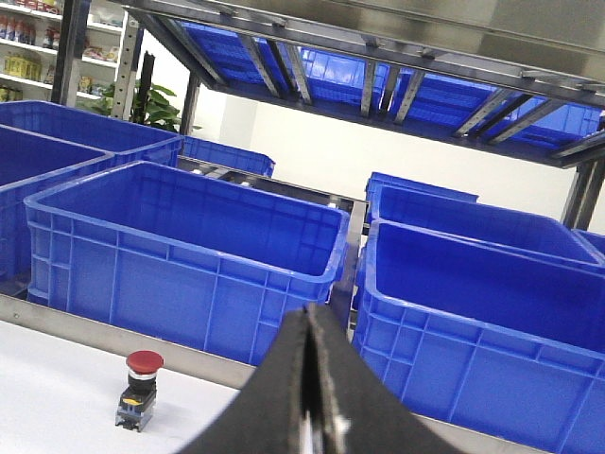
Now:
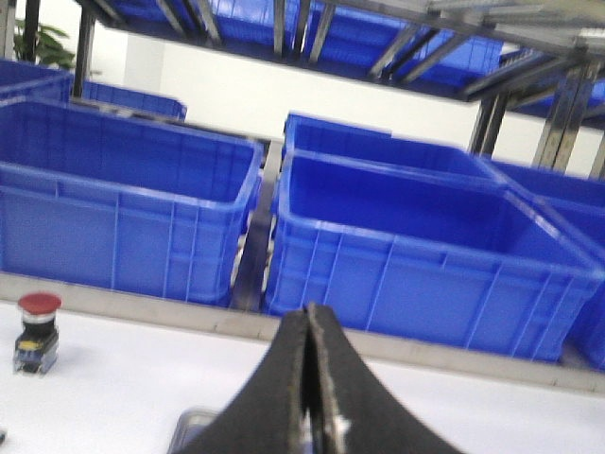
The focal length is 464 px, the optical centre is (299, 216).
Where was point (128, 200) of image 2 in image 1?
[227, 266]
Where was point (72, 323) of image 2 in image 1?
[167, 380]
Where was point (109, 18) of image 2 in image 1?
[212, 80]
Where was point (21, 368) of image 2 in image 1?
[121, 423]
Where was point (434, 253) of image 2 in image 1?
[527, 345]
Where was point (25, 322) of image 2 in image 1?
[130, 379]
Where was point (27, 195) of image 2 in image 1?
[141, 257]
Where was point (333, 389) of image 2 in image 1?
on the gripper
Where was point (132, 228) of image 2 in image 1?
[228, 293]
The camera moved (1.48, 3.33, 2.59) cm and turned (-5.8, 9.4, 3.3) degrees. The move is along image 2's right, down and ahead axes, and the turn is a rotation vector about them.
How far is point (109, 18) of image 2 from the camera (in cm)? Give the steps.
Same point in image 1: (212, 80)
Lens distortion: small
Without the rotation = (212, 80) rotated by (5.8, -9.4, -3.3) degrees = (115, 27)
Shift in y = 27 - 18 = 9 px, too small to triangulate
Depth by eye ≈ 223.3 cm
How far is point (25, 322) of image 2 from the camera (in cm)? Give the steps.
Same point in image 1: (130, 379)
Lens distortion: small
Without the rotation = (130, 379) rotated by (5.8, -9.4, -3.3) degrees = (54, 350)
Shift in x = 54 - 25 = 29 px
Pixels from centre = 54 - 299 = -245 px
Depth = (focal length * move right - pixels from centre * move ahead) / shift = (464 * 1.48 - (-245) * 2.59) / 29 = (686.72 - (-634.55)) / 29 = 1321.27 / 29 = 45.6 cm
